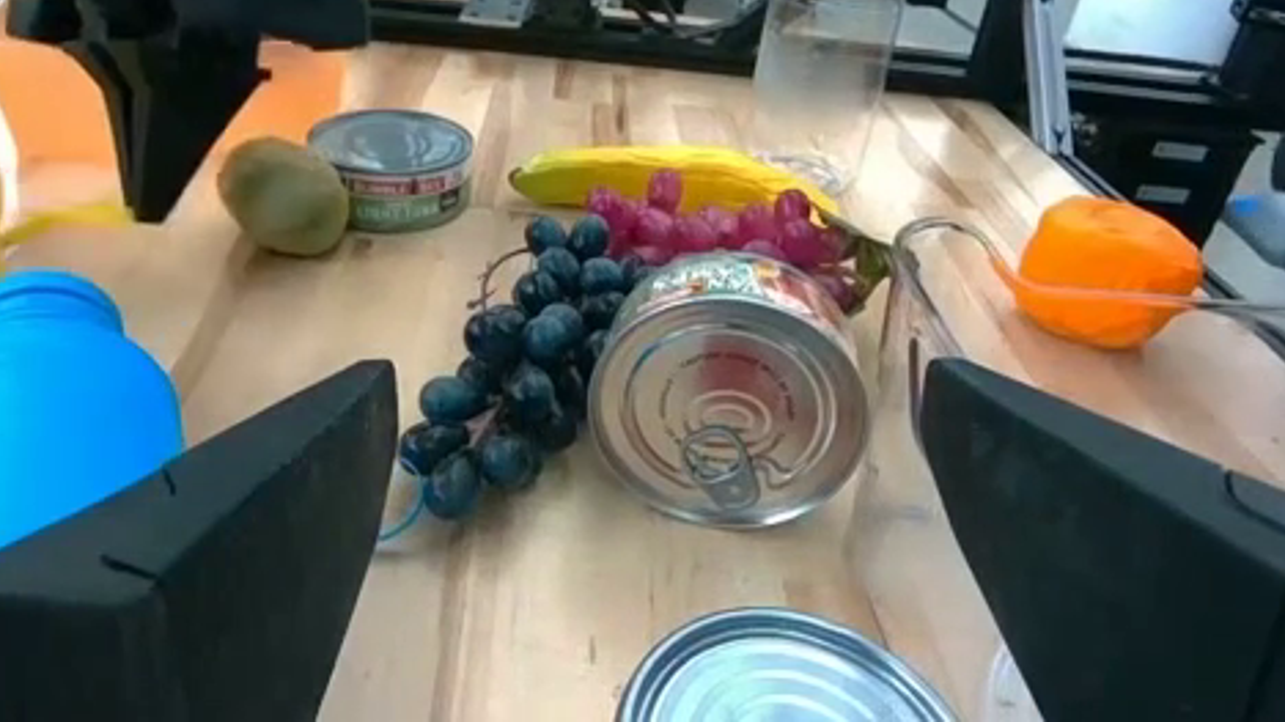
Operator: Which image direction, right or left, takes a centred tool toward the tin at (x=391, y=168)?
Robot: left
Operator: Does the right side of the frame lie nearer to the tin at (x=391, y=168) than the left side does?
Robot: no
